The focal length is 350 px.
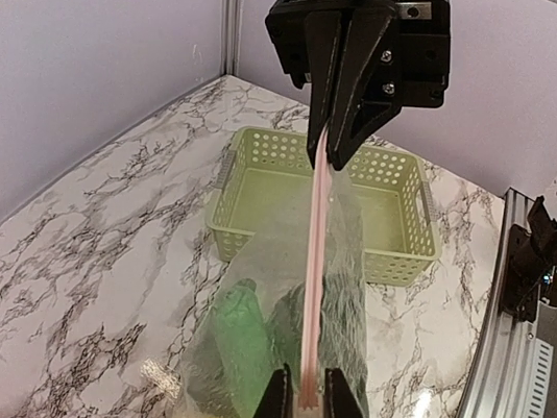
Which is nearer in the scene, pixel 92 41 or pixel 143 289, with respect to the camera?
pixel 143 289

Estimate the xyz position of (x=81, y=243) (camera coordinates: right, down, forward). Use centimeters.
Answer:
(-29.1, 5.2, 46.6)

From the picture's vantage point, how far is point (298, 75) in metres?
0.212

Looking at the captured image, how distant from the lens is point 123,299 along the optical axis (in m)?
0.417

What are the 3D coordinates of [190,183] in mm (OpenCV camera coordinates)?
(-144, -40, 563)

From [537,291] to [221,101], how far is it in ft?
2.351

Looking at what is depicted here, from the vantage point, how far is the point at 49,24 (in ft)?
1.358

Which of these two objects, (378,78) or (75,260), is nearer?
(378,78)

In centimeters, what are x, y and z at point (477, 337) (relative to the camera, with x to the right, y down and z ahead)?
(27.2, 18.1, 41.3)

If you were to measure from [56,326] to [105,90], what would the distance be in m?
0.419

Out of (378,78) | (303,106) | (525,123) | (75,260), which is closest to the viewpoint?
(378,78)

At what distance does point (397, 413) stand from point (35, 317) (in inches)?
18.50

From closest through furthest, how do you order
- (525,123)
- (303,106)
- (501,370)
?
(501,370)
(525,123)
(303,106)

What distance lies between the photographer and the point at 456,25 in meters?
0.513

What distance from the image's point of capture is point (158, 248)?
0.476 meters

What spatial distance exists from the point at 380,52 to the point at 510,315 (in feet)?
1.567

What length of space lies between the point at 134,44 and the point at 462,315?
0.719 m

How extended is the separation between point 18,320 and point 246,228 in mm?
358

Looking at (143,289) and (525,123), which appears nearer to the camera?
(143,289)

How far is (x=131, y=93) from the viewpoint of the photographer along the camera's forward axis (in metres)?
0.635

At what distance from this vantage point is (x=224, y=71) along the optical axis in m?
0.843

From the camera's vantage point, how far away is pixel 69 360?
1.157ft

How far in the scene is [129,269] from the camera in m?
0.448
